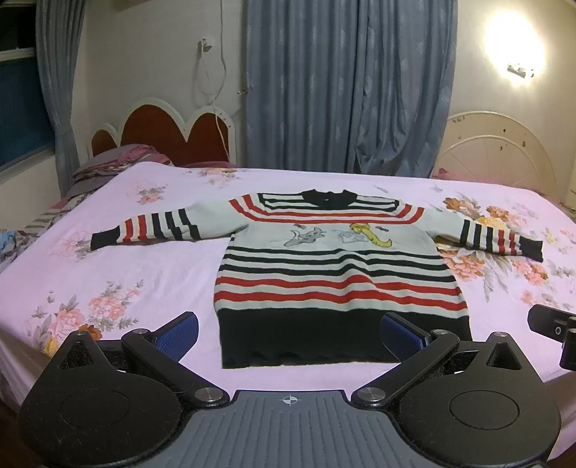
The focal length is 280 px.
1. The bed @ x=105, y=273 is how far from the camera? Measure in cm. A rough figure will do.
Somewhere near 45 centimetres.
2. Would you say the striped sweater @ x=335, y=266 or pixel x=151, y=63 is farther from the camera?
Pixel x=151, y=63 is deeper.
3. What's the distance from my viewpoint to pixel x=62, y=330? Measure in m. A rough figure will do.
Roughly 0.31 metres.
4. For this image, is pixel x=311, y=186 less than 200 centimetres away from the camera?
Yes
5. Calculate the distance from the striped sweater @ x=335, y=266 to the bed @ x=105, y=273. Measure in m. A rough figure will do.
0.44 metres
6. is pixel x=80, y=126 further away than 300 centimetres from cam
No
